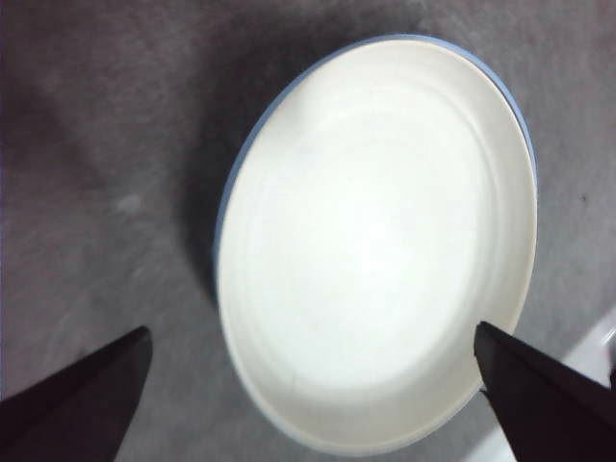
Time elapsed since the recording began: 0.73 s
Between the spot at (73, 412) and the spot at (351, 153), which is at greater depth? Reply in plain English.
Looks like the spot at (351, 153).
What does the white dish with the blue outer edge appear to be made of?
It appears to be made of a smooth, hard material such as ceramic or plastic.
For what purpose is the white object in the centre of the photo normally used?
Holding or serving food
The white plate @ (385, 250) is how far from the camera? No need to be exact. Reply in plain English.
It's about 0.25 m away.
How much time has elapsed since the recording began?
0.73 s
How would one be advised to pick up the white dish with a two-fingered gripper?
One should grasp it gently but securely by its raised rim and lift it slowly.
